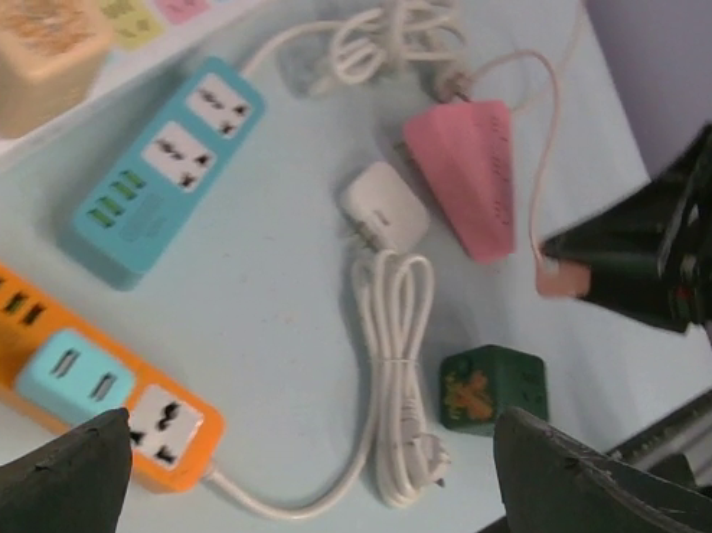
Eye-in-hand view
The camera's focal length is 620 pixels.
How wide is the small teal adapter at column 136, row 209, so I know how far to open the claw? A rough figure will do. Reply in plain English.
Something like 0.05 m.

